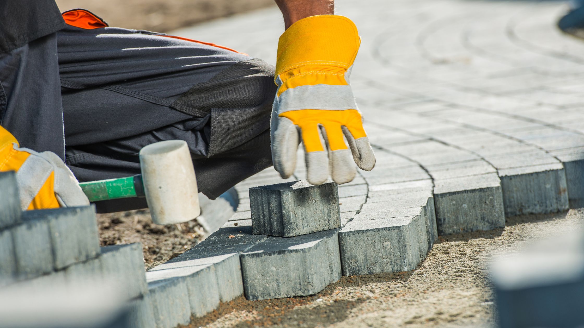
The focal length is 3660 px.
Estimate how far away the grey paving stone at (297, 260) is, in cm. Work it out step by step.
Edge pixels: (242, 272), (340, 260)
True span ≈ 13.4 cm
Apparent span = √((340 - 242)² + (272 - 260)²) = 99 px
Depth = focal length · true span / apparent span = 3660 · 13.4 / 99 = 495.4 cm
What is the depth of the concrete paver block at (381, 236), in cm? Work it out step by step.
Edge pixels: (338, 238), (432, 238)
True span ≈ 12.9 cm
Apparent span = 432 - 338 = 94 px
Depth = focal length · true span / apparent span = 3660 · 12.9 / 94 = 502.3 cm
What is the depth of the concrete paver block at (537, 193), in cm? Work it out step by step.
Edge pixels: (502, 193), (567, 186)
True span ≈ 9.2 cm
Apparent span = √((567 - 502)² + (193 - 186)²) = 65 px
Depth = focal length · true span / apparent span = 3660 · 9.2 / 65 = 518.0 cm
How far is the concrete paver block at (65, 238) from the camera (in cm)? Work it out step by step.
Edge pixels: (23, 217), (96, 218)
True span ≈ 9.5 cm
Apparent span = √((96 - 23)² + (218 - 217)²) = 73 px
Depth = focal length · true span / apparent span = 3660 · 9.5 / 73 = 476.3 cm
